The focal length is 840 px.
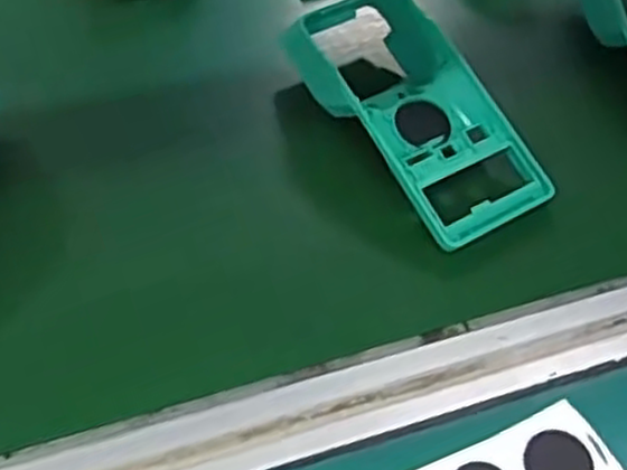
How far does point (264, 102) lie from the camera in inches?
21.08

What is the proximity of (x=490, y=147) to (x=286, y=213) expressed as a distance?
130 mm

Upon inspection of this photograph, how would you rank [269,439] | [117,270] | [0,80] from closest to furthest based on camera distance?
[269,439] → [117,270] → [0,80]

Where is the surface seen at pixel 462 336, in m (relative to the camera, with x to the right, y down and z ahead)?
(0.076, 0.050, 0.432)

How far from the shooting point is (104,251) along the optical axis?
468 millimetres

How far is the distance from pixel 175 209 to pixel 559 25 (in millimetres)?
320

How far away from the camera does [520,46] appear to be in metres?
0.651

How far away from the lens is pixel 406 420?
1.278 ft

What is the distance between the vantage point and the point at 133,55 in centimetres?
56.7

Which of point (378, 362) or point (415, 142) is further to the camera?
point (415, 142)

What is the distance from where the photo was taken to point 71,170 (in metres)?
0.495

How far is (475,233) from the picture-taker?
0.464 meters

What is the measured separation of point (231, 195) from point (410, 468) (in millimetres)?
190

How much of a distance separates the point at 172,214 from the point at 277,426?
0.483ft

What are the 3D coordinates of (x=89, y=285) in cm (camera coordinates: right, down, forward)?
(-12.0, 2.6, 45.5)

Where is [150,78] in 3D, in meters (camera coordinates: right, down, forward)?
(-0.108, -0.104, 0.547)

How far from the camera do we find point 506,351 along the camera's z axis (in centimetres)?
42.2

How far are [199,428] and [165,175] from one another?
0.539 feet

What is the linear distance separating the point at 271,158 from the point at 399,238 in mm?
94

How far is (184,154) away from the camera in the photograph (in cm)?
50.6

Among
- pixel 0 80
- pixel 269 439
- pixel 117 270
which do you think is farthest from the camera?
pixel 0 80

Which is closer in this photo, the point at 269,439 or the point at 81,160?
the point at 269,439
